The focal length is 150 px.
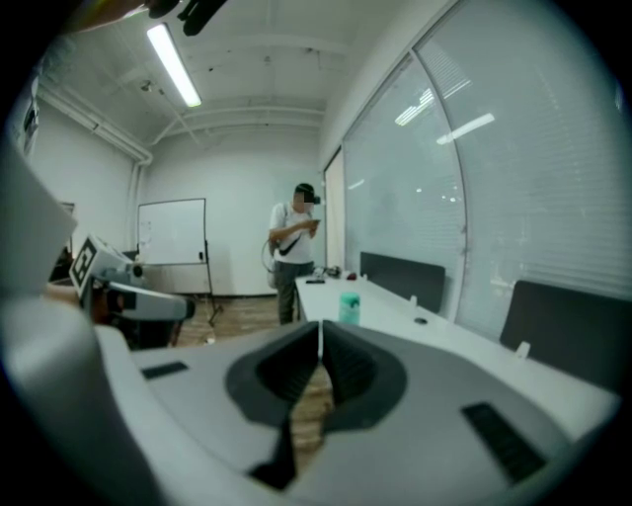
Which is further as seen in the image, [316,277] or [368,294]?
[316,277]

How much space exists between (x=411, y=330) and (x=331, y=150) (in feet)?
8.06

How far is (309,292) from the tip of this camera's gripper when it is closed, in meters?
0.98

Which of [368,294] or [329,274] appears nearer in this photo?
[368,294]

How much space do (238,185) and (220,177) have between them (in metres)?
0.42

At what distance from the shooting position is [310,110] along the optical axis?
214.7 centimetres

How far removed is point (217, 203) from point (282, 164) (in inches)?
57.50

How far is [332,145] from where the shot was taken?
2.03 metres

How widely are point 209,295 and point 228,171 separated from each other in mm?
2480

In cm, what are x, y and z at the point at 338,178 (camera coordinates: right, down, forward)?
(28.2, -101.5, 202.6)

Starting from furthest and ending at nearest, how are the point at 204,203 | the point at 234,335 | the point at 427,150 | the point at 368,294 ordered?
the point at 204,203, the point at 234,335, the point at 368,294, the point at 427,150

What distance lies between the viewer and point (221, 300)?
97.87 inches

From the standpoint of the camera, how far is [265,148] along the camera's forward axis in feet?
8.32

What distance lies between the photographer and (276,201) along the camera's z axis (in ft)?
8.74

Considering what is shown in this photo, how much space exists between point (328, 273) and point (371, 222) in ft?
2.03

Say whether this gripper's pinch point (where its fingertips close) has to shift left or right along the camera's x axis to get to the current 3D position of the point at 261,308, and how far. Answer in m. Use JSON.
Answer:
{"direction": "left", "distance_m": 0.973}

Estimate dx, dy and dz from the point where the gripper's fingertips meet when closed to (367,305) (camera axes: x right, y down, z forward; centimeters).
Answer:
(28.7, 27.7, 68.4)

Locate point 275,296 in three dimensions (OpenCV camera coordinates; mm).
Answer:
(-877, 979, 2814)

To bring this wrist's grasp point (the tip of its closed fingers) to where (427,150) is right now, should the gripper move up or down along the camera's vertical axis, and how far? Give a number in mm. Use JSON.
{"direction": "up", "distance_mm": 580}

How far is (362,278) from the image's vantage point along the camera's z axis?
4.331 feet

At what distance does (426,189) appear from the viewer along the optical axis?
2.180 ft

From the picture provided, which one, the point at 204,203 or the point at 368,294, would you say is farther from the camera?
the point at 204,203

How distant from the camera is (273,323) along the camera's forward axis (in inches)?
74.57

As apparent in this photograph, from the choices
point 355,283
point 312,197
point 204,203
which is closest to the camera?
point 355,283

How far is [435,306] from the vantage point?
0.60 meters

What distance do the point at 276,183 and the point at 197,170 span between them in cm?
169.3

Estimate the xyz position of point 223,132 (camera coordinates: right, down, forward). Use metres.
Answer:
(-1.961, -2.376, 2.278)
